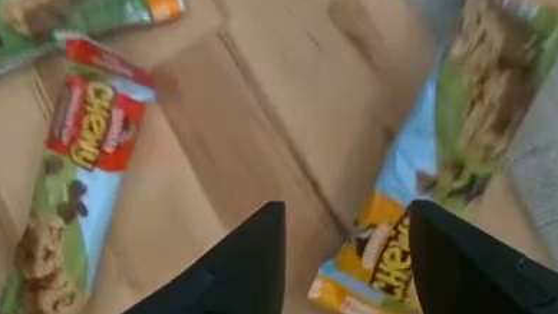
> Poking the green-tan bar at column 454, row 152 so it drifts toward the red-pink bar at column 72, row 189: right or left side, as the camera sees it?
right
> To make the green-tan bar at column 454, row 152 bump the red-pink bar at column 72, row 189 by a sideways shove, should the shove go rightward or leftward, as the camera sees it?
leftward
